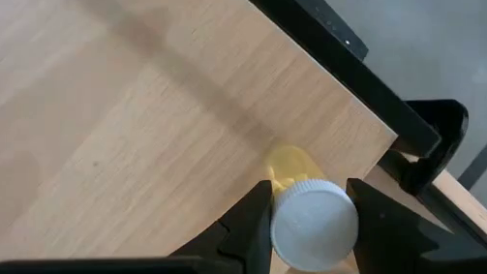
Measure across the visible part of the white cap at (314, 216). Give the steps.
True size ≈ 2.6 cm
Edge pixels: (314, 179), (314, 270)
Size in pixels = 270 − 179 = 91 px
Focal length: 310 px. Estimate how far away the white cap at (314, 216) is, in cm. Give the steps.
Depth = focal length × true size / size in pixels = 310 × 2.6 / 91 = 8.9 cm
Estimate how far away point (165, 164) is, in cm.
15.4
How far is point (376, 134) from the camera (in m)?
0.170
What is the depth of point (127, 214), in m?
0.153
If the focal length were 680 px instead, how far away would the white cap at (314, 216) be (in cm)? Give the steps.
Depth = focal length × true size / size in pixels = 680 × 2.6 / 91 = 19.4 cm
